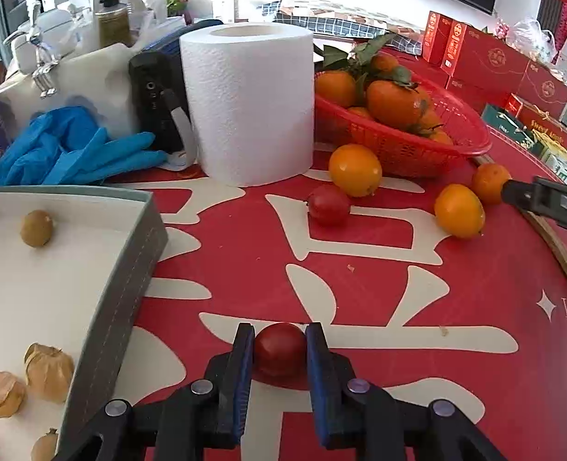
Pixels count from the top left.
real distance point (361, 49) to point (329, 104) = 7.4 cm
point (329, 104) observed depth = 17.0 cm
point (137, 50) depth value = 16.4 cm
